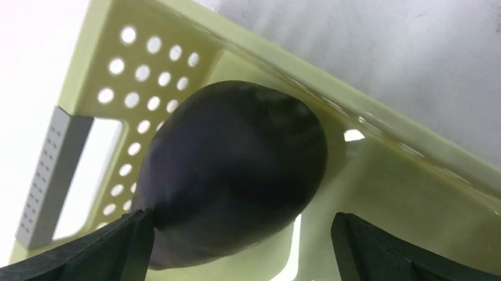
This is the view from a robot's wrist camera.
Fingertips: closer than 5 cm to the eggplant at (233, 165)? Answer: yes
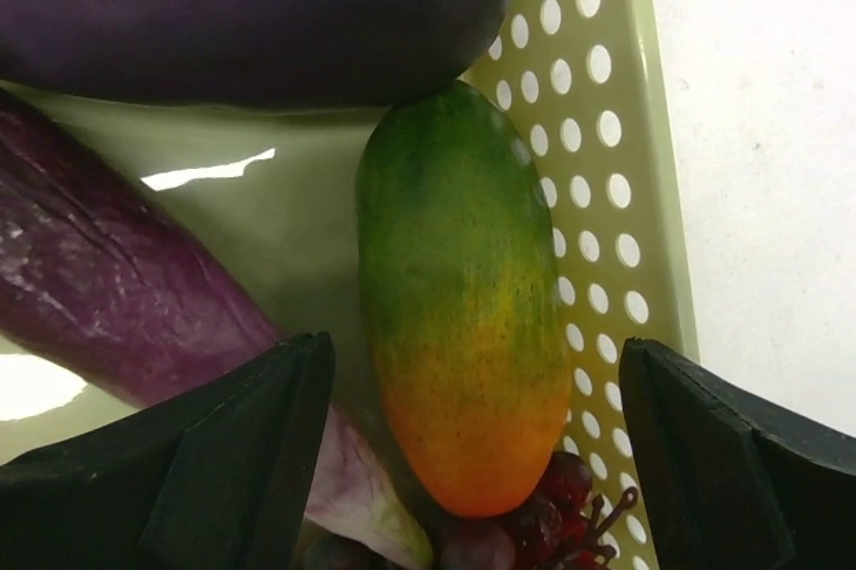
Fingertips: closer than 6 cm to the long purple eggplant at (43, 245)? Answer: no
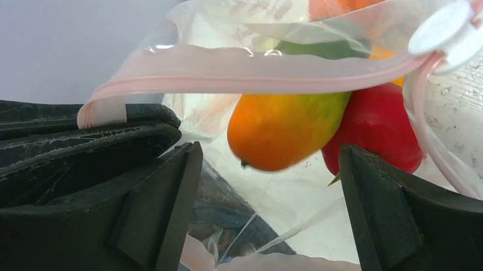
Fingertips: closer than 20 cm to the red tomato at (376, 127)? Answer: yes
